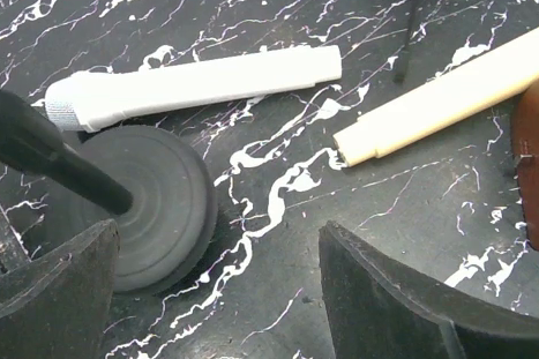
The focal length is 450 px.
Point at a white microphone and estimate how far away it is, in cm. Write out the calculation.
Position in the image: (90, 101)
Edge pixels: (45, 106), (341, 72)
Size in pixels = √((341 - 45)² + (106 - 72)²) = 298 px
Real size ≈ 23.1 cm
Depth = focal length · real size / size in pixels = 450 · 23.1 / 298 = 34.9 cm
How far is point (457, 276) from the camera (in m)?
0.28
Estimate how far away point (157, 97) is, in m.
0.35
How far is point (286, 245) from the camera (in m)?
0.31
